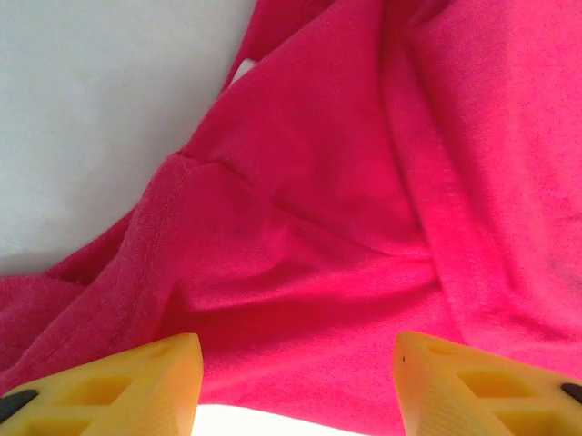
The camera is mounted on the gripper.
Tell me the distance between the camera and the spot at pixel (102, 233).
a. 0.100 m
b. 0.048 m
a. 0.100 m
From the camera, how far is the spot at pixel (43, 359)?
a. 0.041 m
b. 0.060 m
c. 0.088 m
c. 0.088 m
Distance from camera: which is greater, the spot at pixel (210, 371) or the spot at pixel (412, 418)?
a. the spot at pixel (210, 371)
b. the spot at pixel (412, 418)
a. the spot at pixel (210, 371)
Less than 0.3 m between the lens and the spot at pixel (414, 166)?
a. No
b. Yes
b. Yes
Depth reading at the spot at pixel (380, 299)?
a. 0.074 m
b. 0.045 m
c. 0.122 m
c. 0.122 m
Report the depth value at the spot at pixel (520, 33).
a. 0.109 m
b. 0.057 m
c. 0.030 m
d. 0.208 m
a. 0.109 m
